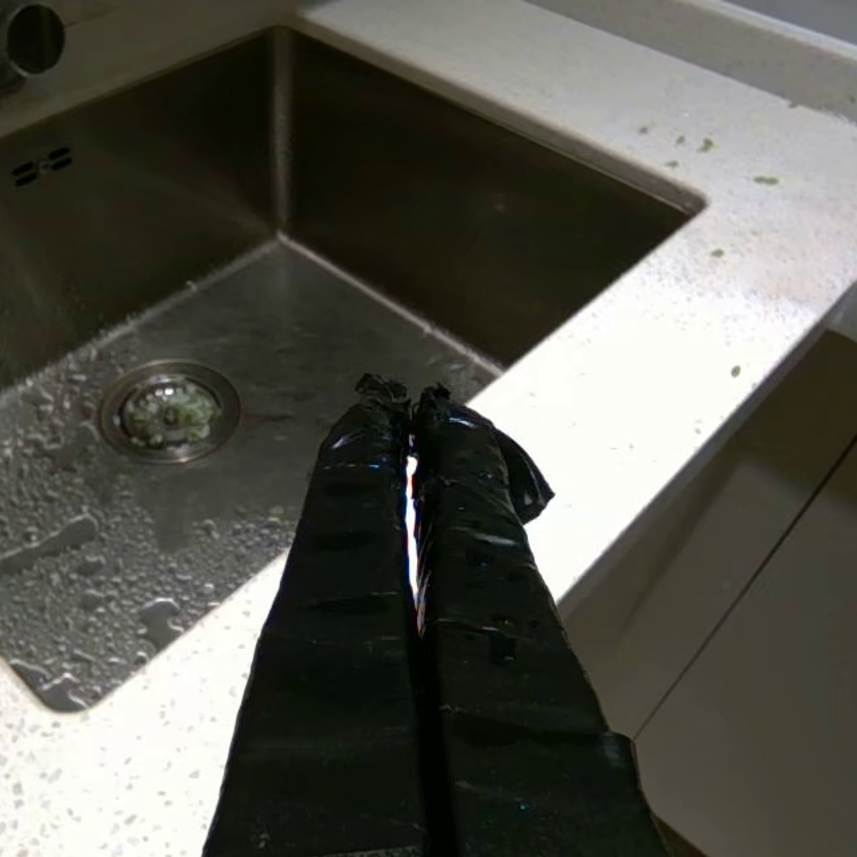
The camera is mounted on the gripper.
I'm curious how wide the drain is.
~11.5 cm

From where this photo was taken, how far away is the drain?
~71.9 cm

